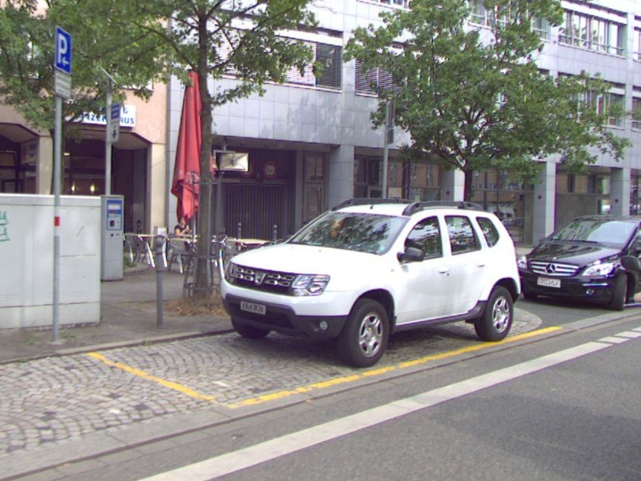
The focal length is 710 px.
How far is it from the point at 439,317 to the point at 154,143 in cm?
1442

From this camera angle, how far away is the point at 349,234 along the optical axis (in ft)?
31.2

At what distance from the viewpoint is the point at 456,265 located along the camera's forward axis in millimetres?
8697

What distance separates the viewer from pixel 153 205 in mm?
21003

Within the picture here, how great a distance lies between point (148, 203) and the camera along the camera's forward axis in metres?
21.1

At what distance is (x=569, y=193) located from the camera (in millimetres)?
39112

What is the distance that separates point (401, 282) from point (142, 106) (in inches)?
581

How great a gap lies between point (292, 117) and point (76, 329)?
17.2 metres

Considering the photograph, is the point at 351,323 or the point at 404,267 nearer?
the point at 351,323

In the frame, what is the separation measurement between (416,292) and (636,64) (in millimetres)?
33616

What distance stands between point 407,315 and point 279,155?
68.5 feet

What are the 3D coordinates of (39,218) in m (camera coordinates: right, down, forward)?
(-3.13, -0.22, 7.55)

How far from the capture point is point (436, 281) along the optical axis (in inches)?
328

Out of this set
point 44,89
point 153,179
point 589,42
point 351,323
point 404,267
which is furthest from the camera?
point 589,42

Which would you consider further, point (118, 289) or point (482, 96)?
point (482, 96)

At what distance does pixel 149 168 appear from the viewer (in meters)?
21.1

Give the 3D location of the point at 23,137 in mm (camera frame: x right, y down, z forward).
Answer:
(-8776, -2935, 19949)

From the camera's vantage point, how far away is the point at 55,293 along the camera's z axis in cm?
765

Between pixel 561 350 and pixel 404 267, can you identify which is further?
pixel 561 350

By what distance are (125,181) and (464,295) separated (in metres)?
16.5

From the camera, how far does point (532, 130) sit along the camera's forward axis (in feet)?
71.4

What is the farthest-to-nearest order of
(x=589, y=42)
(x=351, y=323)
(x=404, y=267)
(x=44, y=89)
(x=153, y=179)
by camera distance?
1. (x=589, y=42)
2. (x=153, y=179)
3. (x=44, y=89)
4. (x=404, y=267)
5. (x=351, y=323)

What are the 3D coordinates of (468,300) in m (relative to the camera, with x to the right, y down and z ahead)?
(1.67, 0.67, 8.95)
